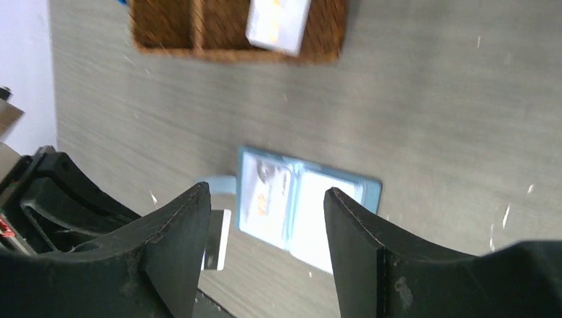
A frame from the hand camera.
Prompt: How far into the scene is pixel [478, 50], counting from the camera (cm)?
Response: About 22.1 cm.

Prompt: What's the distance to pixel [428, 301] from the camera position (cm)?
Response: About 5.7 cm.

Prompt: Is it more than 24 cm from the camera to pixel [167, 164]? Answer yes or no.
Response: Yes.

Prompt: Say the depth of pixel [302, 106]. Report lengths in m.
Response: About 0.304 m.

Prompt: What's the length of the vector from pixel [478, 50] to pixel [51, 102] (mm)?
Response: About 766 mm.

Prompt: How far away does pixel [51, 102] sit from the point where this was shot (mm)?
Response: About 652 mm.

